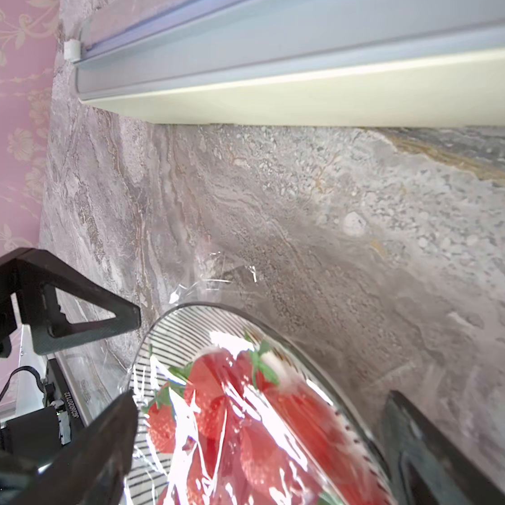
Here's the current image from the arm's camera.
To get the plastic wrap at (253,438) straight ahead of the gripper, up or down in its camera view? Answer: down
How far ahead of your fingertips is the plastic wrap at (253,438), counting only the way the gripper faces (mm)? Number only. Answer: 17
